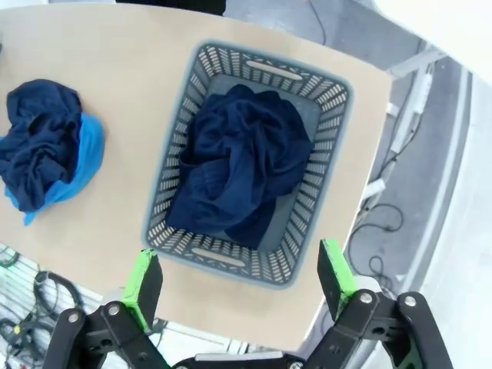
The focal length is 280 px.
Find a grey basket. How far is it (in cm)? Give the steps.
Pixel: (221, 65)
Edges: (213, 270), (279, 57)
Apparent span = √((279 − 213)² + (270 − 57)²) = 223 px
True span ≈ 31.7 cm
Depth = focal length × true span ÷ apparent span = 280 × 31.7 ÷ 223 = 39.8 cm
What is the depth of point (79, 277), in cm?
49.8
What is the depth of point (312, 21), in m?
1.30
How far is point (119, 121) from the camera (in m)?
0.48
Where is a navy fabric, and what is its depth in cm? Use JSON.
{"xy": [243, 159], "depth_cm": 38.2}
